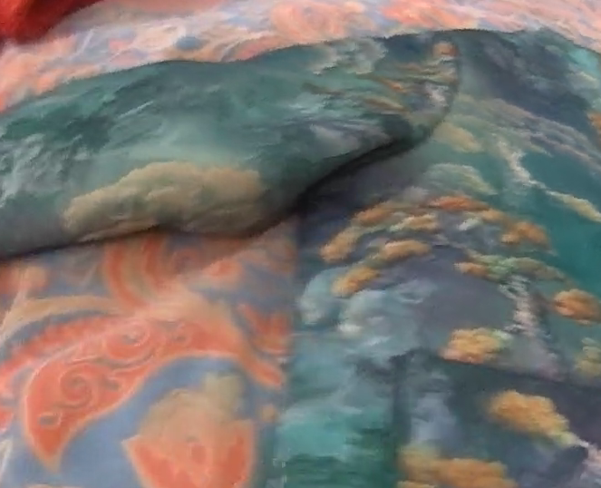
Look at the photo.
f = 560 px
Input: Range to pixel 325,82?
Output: 32.3 centimetres.
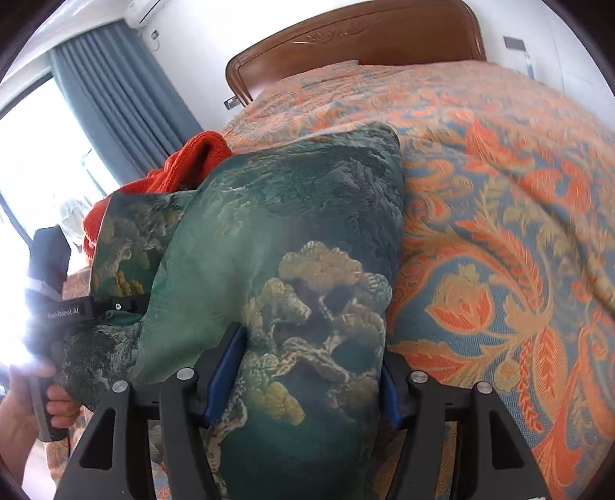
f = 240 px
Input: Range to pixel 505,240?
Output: 12.0 centimetres.
